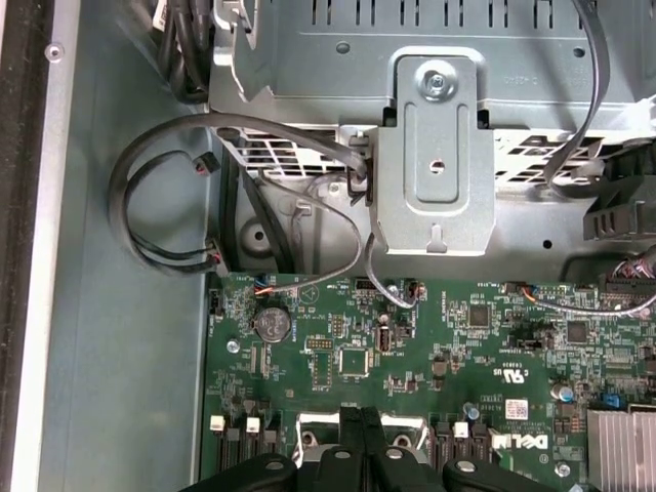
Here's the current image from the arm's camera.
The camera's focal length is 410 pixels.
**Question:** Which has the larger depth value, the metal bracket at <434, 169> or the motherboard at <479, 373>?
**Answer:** motherboard

